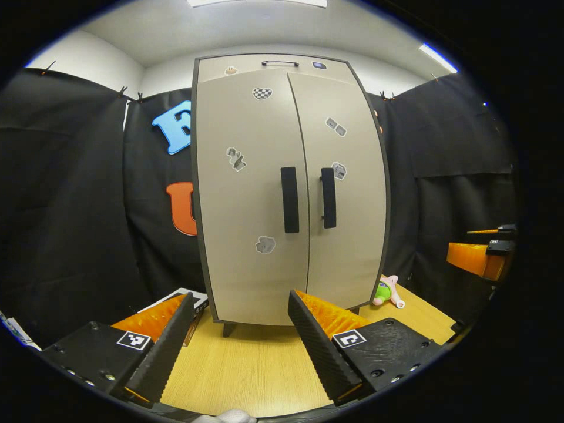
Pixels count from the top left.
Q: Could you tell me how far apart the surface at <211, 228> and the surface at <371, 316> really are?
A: 688 millimetres
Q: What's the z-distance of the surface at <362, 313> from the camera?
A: 589 millimetres
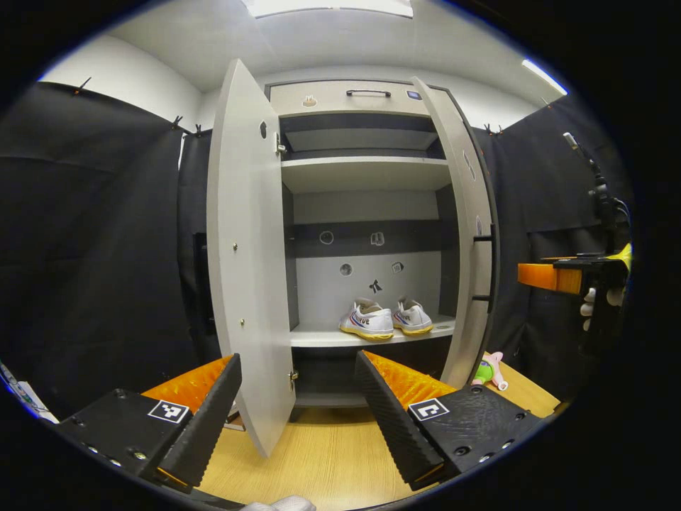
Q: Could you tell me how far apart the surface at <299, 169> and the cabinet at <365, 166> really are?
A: 149 millimetres
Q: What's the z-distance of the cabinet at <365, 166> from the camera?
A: 473 millimetres
